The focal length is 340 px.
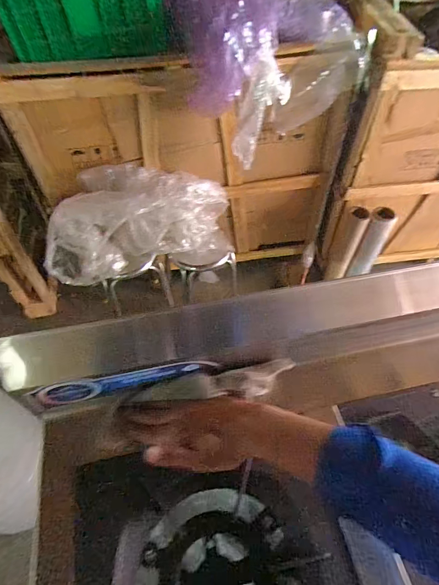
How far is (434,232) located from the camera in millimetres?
1798

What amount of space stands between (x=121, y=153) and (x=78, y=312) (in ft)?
3.199

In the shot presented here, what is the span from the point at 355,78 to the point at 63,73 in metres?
1.024

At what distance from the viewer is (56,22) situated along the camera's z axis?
1.065 metres

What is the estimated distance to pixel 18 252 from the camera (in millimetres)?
1464

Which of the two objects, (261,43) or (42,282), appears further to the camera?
(42,282)

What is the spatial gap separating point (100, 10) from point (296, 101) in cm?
70.8

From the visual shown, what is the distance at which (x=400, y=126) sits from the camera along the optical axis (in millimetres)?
1296

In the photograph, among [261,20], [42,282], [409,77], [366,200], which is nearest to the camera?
[261,20]

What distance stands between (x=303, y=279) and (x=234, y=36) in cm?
111.7

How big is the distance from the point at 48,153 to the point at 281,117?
2.944 feet

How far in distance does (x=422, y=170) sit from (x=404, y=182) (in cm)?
7.5

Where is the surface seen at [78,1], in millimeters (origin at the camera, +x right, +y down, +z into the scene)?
(-430, -886, 1040)

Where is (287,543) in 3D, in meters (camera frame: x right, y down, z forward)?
(0.081, 0.296, 0.402)

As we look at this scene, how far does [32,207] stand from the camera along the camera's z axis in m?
1.894

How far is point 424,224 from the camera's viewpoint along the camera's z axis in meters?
1.759

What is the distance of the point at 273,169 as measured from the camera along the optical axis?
148.8 centimetres

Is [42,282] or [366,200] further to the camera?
[42,282]

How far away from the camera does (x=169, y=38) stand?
3.606 feet

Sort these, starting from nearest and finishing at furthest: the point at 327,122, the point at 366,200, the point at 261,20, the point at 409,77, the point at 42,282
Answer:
the point at 261,20, the point at 409,77, the point at 327,122, the point at 366,200, the point at 42,282

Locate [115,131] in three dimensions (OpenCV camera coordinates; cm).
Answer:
(-38.8, -60.1, 127.5)

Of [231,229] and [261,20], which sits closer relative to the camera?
[261,20]

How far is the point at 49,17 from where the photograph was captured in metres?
1.049
